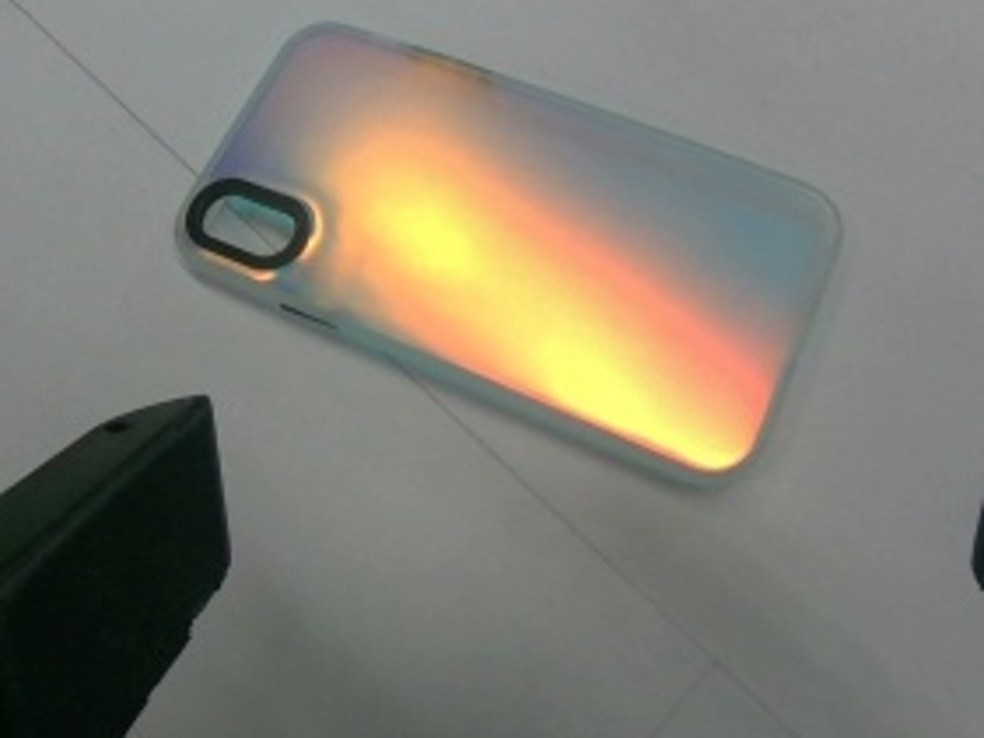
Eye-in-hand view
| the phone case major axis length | 14.6 cm |
